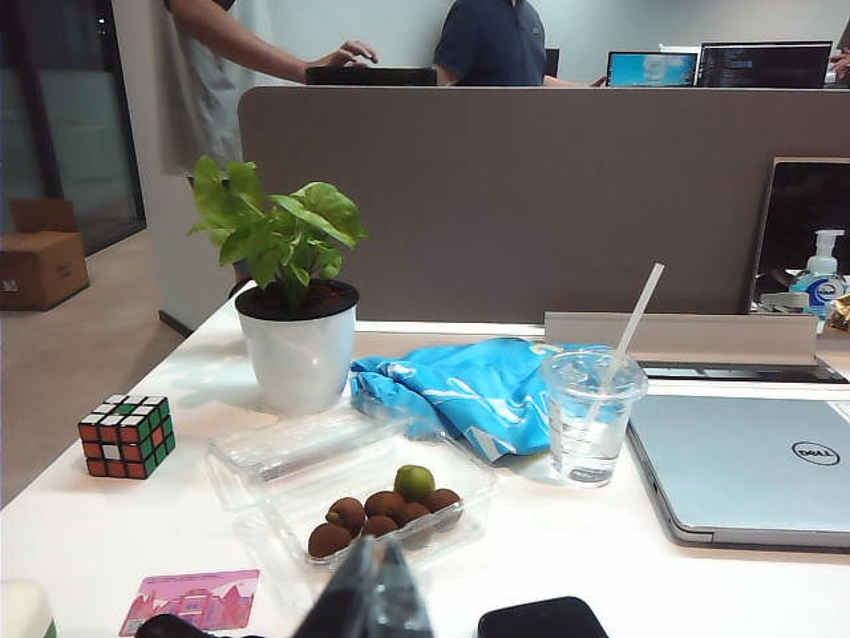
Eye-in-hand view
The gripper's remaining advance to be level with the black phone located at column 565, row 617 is twenty centimetres.
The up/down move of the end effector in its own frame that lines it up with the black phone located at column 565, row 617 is thirty centimetres down.
